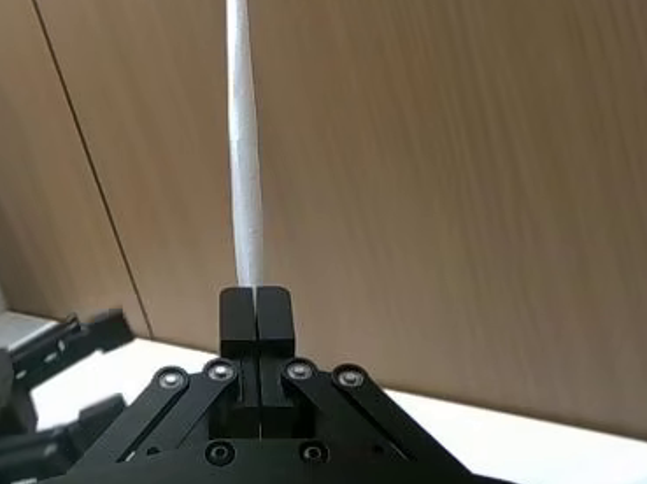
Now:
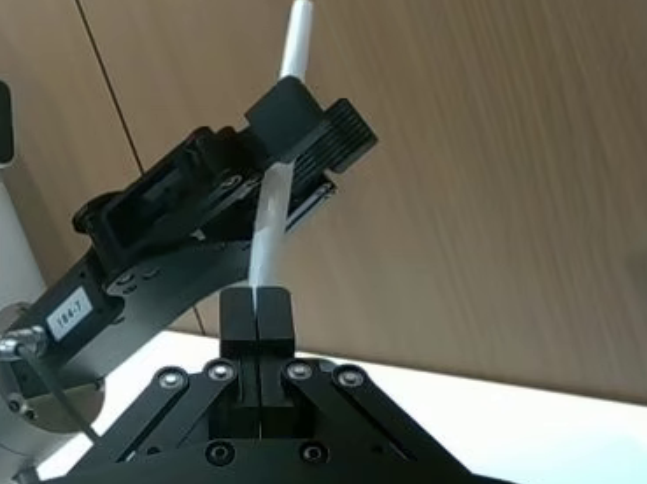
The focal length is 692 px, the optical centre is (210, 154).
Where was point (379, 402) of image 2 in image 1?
on the gripper
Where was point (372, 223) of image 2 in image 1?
[314, 228]
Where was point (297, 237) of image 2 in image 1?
hidden
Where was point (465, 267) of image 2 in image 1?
[399, 273]
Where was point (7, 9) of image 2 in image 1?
out of view
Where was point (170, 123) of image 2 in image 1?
[124, 125]
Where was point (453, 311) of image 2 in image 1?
[388, 314]
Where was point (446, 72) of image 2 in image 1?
[382, 87]
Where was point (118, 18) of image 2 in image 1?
[74, 21]
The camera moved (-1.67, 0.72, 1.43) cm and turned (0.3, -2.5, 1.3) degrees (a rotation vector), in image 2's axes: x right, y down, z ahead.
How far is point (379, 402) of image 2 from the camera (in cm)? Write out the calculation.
Same point in image 1: it moves with the camera, so can't triangulate
Depth ≈ 13.9 cm
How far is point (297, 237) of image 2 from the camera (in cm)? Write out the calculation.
Same point in image 1: hidden, so can't triangulate
Depth ≈ 58.4 cm
